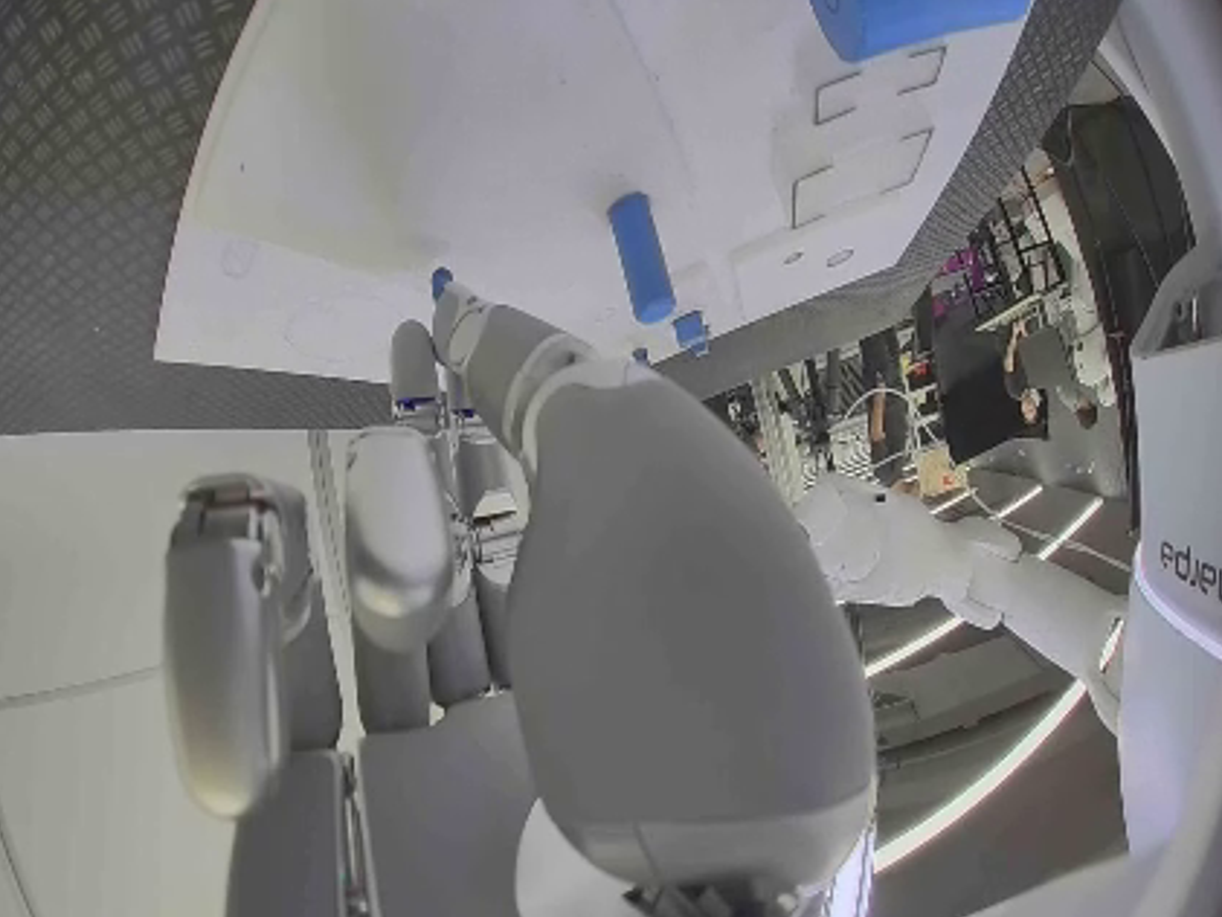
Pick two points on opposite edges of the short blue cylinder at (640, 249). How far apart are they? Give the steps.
True size ~ 4.2 cm
Edges: (626, 195), (658, 319)
Size in pixels = sqrt((658 - 626)**2 + (319 - 195)**2) = 128 px
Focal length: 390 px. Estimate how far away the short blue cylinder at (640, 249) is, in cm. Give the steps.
Depth = focal length * true size / size in pixels = 390 * 4.2 / 128 = 12.8 cm
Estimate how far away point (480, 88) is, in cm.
9.1
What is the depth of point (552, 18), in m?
0.077
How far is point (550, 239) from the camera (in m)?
0.166
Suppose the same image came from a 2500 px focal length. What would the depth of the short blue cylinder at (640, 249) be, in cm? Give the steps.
Depth = focal length * true size / size in pixels = 2500 * 4.2 / 128 = 82.0 cm
